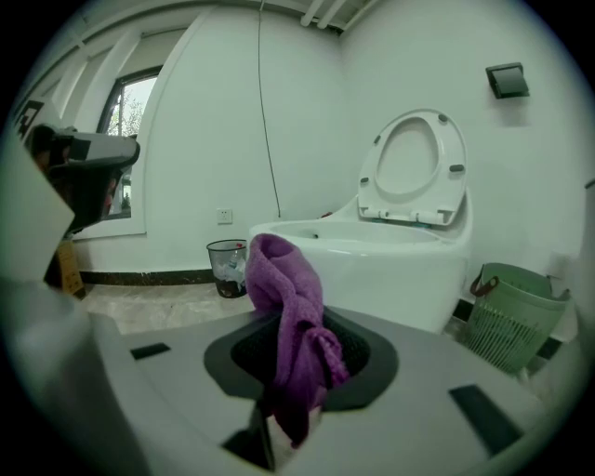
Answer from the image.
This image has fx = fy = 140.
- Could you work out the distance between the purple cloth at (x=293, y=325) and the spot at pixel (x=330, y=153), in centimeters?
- 112.8 cm
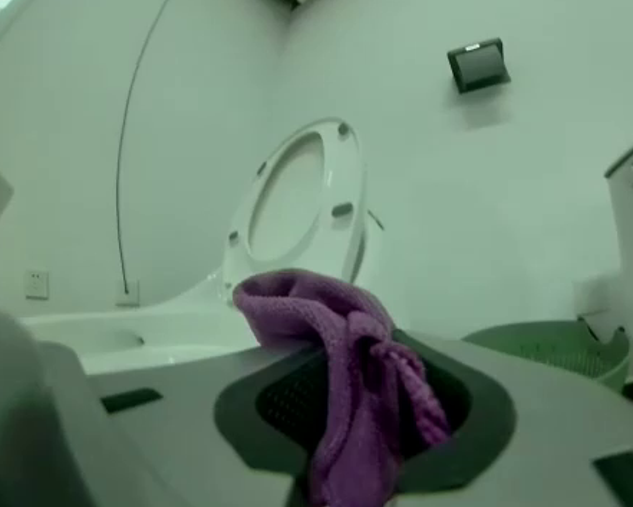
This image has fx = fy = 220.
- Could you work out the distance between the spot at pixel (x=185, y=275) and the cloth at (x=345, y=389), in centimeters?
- 96.5 cm
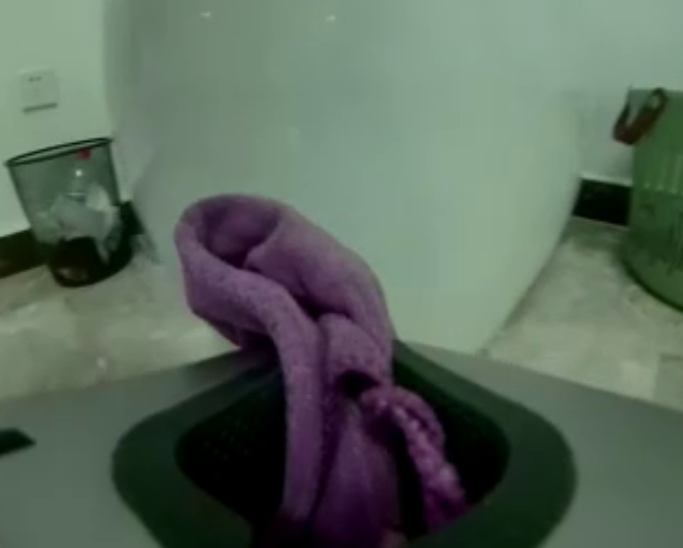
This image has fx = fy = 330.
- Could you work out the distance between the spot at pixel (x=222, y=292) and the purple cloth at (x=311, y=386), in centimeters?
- 3.9 cm
